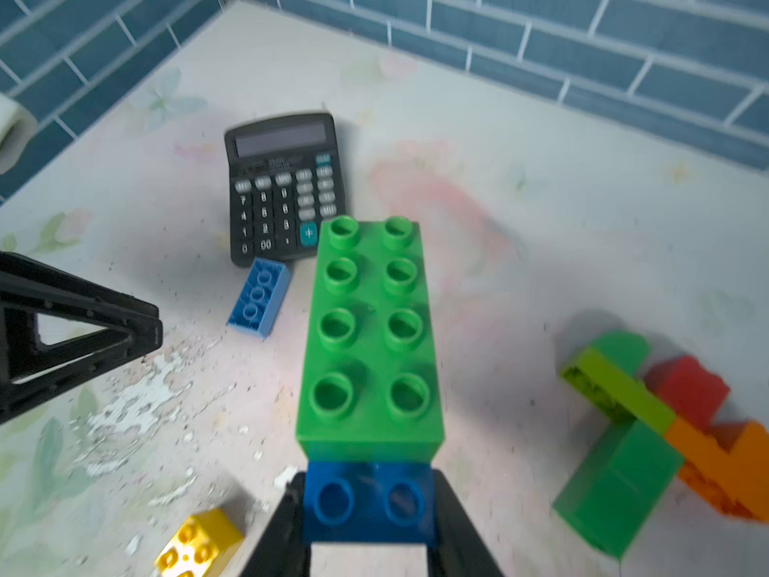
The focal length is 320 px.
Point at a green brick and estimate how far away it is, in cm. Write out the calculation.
Pixel: (370, 407)
Endpoints: (307, 338), (433, 340)
Size in the image = √((433 - 307)² + (340 - 338)²) = 126 px
Actual size ≈ 3.1 cm
Distance from the camera = focal length · actual size / size in the image = 320 · 3.1 / 126 = 7.9 cm
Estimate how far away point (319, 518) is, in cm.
7.5
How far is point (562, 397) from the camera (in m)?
0.265
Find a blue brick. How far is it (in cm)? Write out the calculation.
Pixel: (366, 501)
Endpoints: (303, 502), (434, 504)
Size in the image = √((434 - 303)² + (504 - 502)²) = 131 px
Actual size ≈ 3.1 cm
Distance from the camera = focal length · actual size / size in the image = 320 · 3.1 / 131 = 7.6 cm
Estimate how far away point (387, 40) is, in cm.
47.6
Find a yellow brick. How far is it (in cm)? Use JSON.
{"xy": [197, 554], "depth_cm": 21.7}
